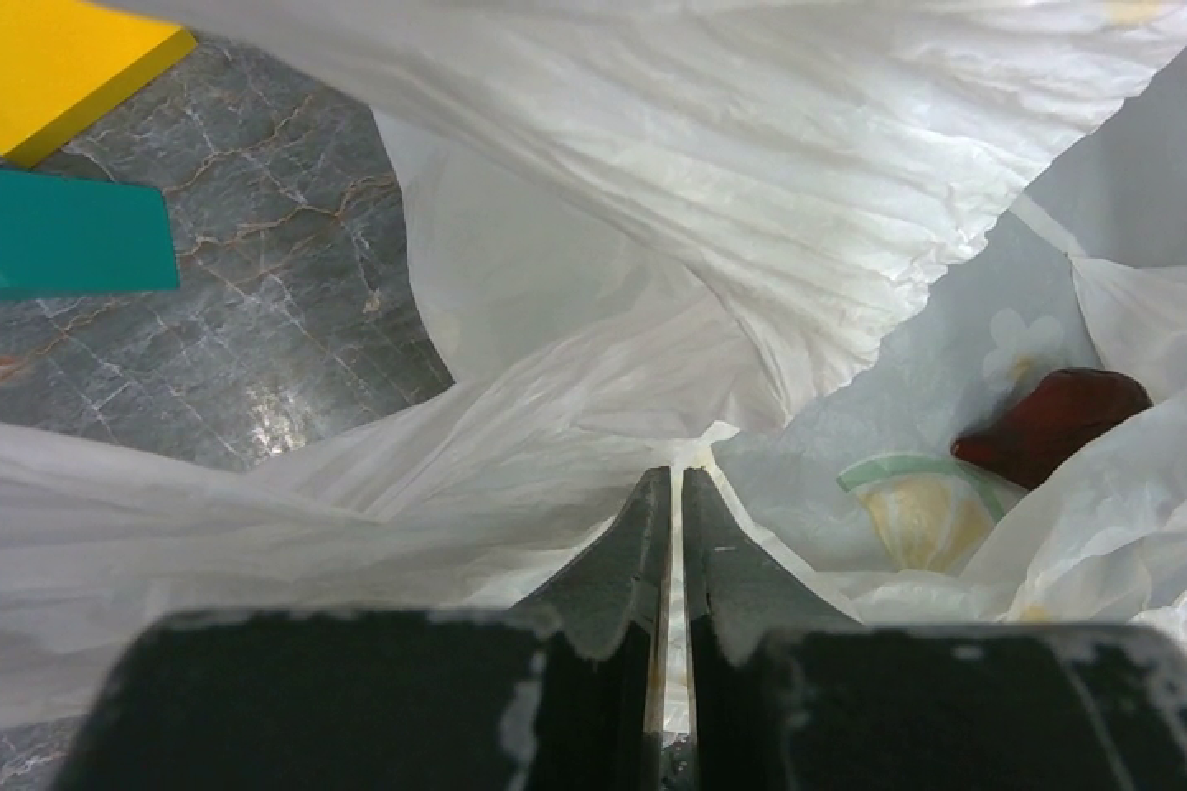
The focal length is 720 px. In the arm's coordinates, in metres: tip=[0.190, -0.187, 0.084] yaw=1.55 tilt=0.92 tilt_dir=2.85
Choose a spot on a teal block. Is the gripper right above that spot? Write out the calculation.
Teal block: pixel (75, 239)
Spot straight below the gripper: (597, 457)
Error right in the picture ≈ -0.125 m
Error up in the picture ≈ 0.053 m
Picture right, in the arm's axes = (cos(yaw), sin(yaw)) = (cos(1.55), sin(1.55)) = (0.021, 1.000)
Picture up, in the arm's axes = (-sin(yaw), cos(yaw)) = (-1.000, 0.021)
Move = error right × picture right + error up × picture up = -0.125 × (0.021, 1.000) + 0.053 × (-1.000, 0.021) = (-0.056, -0.124) m
New position = tip + move = (0.190, -0.187) + (-0.056, -0.124) = (0.134, -0.311) m
Length of the move = √((-0.056)² + (-0.124)²) = 0.136 m
Lined up (within 0.02 m)? 0.136 ≥ 0.02, so no
